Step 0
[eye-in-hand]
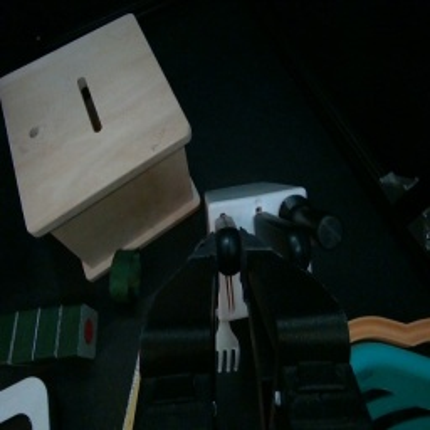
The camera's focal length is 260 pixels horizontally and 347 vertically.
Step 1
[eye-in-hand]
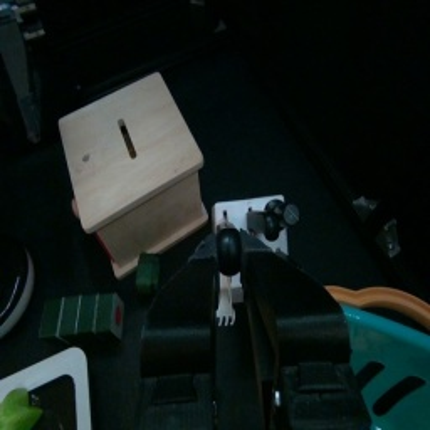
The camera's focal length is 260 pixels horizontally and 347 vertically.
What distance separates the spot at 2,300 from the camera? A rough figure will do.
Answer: 33 centimetres.
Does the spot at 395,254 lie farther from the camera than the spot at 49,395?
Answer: Yes.
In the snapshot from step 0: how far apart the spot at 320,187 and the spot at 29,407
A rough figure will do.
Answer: 35 centimetres.
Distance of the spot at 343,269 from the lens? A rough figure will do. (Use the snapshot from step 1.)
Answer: 36 centimetres.
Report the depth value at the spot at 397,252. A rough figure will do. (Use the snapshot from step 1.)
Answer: 35 centimetres.
